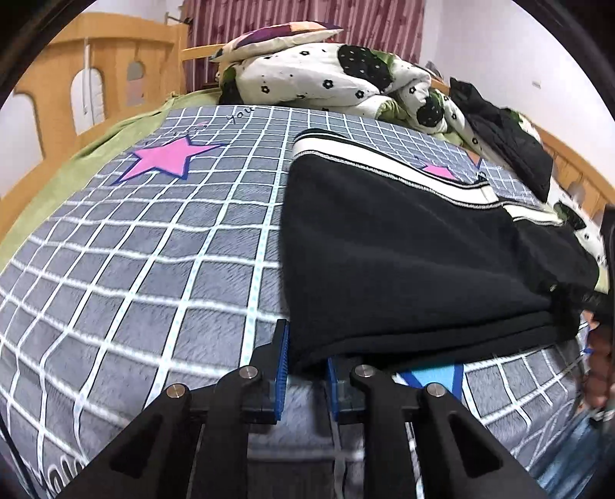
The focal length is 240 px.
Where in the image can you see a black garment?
(507, 141)

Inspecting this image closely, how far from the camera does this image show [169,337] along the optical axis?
4.31 inches

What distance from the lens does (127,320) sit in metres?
0.111

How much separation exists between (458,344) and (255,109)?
1.829 ft

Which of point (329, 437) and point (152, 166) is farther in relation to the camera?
point (152, 166)

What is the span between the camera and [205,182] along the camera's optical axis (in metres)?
0.233

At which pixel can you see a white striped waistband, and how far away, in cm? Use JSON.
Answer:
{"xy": [384, 161], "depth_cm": 22.9}

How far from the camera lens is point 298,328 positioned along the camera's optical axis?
4.56 inches

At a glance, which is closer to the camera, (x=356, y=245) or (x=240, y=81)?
(x=356, y=245)

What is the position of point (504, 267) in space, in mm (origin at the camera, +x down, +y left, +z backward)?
(1, -195, -169)

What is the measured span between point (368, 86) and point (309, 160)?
1.668ft

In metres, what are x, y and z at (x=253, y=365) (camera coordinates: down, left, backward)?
(0.038, 0.019, -0.084)

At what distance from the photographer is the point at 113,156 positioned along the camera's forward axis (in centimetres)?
28.8

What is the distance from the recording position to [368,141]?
1.362 feet

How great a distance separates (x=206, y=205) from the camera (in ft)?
0.665

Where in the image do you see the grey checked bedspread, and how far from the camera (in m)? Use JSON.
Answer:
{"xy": [153, 238], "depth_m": 0.165}

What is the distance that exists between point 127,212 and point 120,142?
34.4 cm

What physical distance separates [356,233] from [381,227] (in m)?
0.025

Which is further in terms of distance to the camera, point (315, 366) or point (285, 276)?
point (285, 276)

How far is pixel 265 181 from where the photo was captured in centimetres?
24.3

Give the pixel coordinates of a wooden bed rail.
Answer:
[96, 77]
